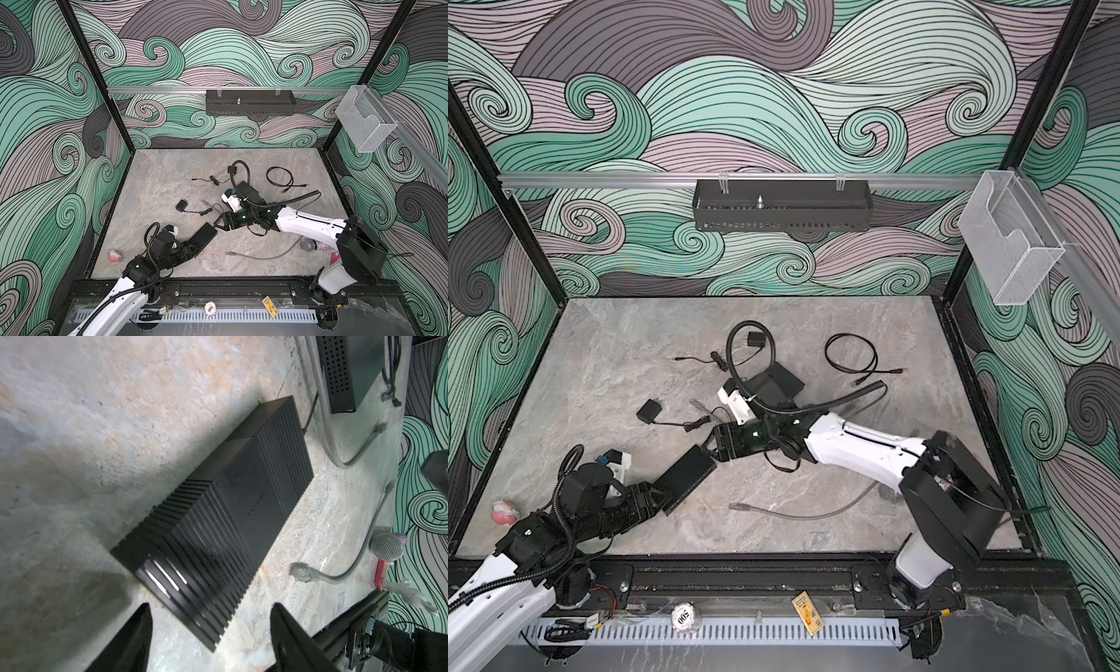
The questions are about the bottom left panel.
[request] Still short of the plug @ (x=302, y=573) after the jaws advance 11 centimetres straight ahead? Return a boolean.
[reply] False
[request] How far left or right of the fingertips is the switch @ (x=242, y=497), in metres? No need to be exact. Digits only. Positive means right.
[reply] +0.02
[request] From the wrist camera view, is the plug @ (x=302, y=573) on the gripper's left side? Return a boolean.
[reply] False
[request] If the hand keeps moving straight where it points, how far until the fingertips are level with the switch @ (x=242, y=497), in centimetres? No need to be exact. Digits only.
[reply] 4
